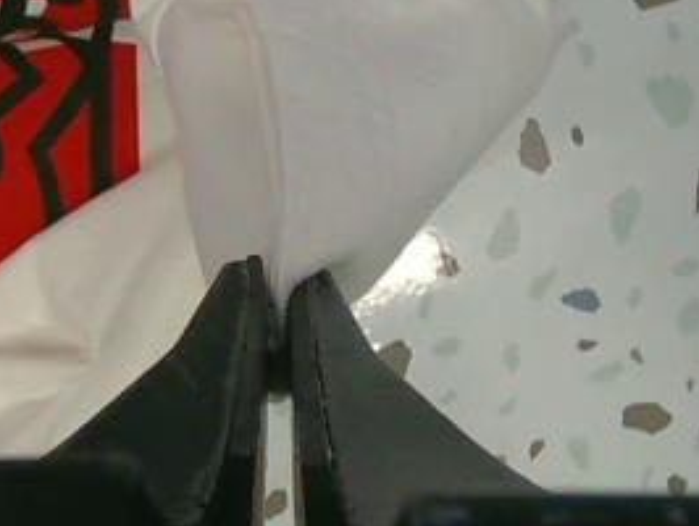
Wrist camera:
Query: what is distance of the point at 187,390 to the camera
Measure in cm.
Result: About 9.7 cm from the camera.
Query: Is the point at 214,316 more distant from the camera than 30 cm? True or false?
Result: false
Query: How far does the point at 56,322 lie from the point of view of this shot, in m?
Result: The point at 56,322 sits about 0.372 m away.
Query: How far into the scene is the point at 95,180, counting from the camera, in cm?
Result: It's 36.1 cm away.
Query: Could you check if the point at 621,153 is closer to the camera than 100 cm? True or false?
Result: true
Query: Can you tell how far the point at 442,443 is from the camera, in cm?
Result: It's 8.7 cm away.
